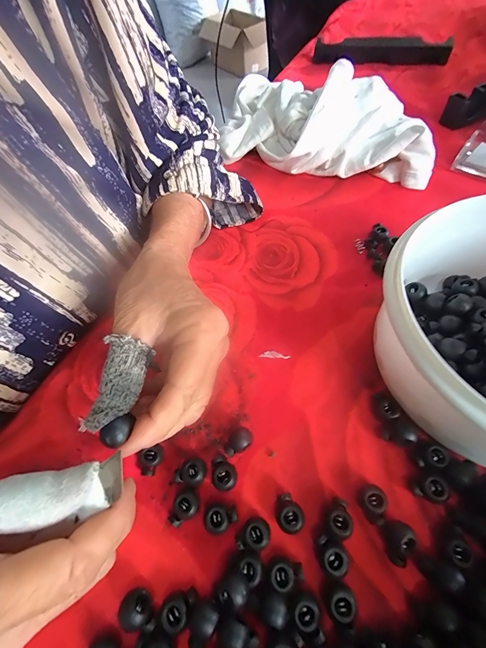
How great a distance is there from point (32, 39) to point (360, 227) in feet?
0.852

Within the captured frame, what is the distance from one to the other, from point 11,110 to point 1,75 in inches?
0.59

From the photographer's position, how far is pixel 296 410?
0.652ft

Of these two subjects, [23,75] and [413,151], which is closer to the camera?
[23,75]

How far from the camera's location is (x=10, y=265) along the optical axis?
16.7cm

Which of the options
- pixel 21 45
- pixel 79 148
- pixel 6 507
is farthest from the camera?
pixel 79 148

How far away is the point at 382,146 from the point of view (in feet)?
1.000

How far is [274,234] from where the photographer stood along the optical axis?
28.3 cm

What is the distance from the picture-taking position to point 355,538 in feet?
0.527

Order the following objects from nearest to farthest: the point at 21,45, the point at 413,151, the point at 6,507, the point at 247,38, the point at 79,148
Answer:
1. the point at 6,507
2. the point at 21,45
3. the point at 79,148
4. the point at 413,151
5. the point at 247,38

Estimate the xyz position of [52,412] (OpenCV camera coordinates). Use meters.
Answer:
(-0.131, 0.061, 0.197)

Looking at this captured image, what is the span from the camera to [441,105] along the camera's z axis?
352 millimetres

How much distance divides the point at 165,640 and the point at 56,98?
0.285m

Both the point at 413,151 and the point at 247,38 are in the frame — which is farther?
the point at 247,38

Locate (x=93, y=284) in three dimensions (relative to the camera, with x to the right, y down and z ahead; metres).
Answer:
(-0.112, -0.030, 0.215)

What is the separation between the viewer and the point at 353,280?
9.81 inches

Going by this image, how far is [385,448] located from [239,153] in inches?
13.08

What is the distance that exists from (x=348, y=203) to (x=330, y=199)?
0.77 inches

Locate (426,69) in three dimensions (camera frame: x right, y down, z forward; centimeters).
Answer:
(27.0, -37.4, 42.2)

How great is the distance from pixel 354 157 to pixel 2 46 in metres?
0.283

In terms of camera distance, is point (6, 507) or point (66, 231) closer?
point (6, 507)

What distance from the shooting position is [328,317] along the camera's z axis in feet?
0.768

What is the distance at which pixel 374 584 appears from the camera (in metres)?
0.151
